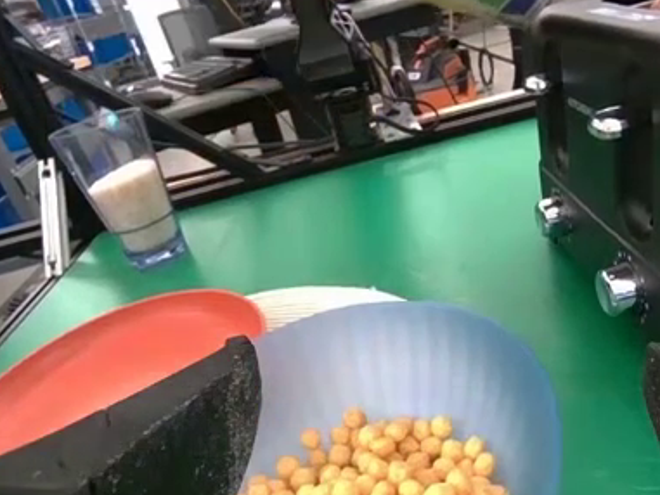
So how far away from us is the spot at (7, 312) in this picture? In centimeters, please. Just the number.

62.0

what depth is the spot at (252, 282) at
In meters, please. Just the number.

0.507

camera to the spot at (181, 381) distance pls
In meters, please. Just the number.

0.088

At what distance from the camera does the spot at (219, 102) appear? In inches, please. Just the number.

58.7

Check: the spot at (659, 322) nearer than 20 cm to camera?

no

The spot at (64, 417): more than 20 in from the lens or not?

no

